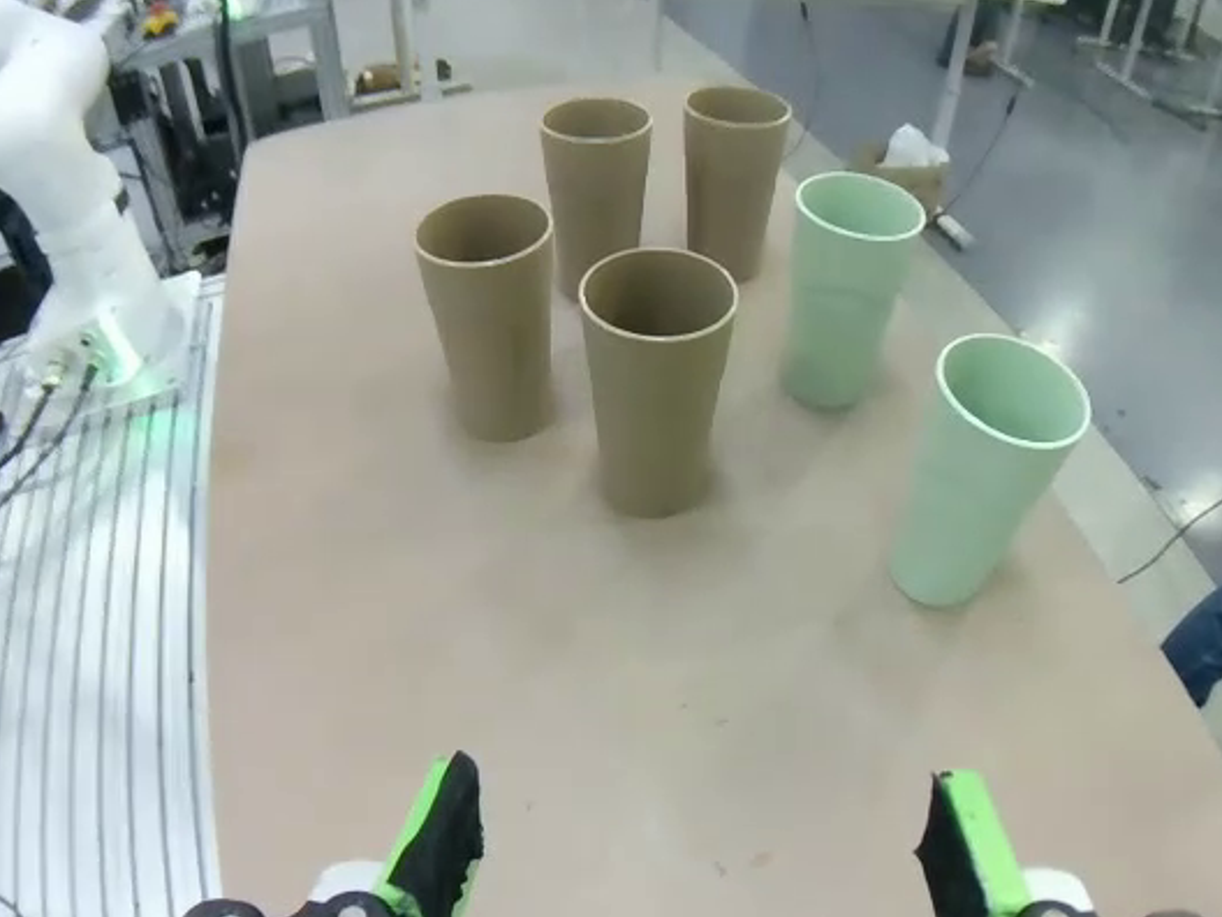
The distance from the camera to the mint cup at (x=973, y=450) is 395 mm.
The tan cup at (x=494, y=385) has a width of 72 mm.
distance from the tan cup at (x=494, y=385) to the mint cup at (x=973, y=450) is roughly 310 mm
